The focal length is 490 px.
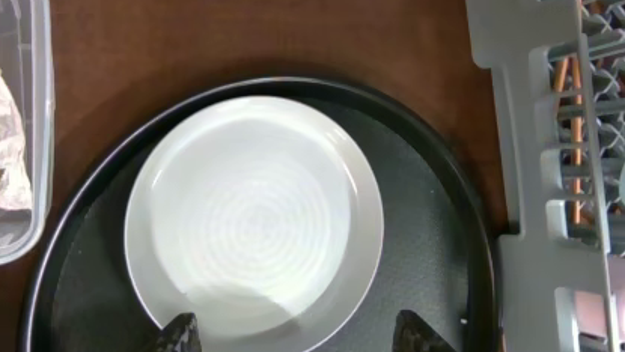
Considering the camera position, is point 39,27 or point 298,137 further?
point 298,137

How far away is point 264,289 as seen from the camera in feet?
1.179

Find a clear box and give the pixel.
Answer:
(27, 72)

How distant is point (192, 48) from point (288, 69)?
0.074 m

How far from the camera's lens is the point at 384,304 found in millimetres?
402

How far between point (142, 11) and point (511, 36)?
29.1 cm

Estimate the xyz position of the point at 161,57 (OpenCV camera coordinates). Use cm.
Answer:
(-10.5, -8.3, 33.7)

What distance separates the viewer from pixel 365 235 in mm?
381

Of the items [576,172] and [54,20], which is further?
[576,172]

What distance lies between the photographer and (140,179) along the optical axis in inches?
12.40

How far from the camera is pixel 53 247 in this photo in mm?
294

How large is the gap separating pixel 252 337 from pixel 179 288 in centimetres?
6.4

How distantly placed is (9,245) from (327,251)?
0.730ft

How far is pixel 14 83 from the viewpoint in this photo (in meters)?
0.294

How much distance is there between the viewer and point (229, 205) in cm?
35.0

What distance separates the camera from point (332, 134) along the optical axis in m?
0.365

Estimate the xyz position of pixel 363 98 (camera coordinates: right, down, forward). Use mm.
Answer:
(39, -59, 374)

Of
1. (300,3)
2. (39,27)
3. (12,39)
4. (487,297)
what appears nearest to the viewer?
(39,27)
